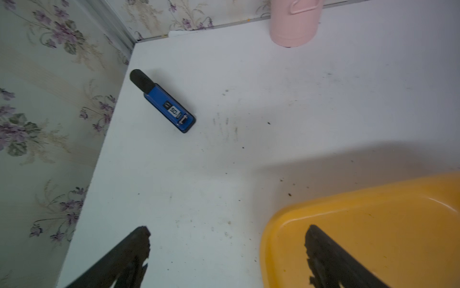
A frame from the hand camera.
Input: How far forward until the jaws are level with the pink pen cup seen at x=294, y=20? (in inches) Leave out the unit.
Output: 10.7
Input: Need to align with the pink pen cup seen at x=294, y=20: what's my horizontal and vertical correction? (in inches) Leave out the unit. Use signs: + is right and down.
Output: (+4.6, -5.4)
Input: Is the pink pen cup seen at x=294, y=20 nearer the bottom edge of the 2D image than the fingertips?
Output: no
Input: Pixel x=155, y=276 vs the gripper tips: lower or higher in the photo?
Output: lower
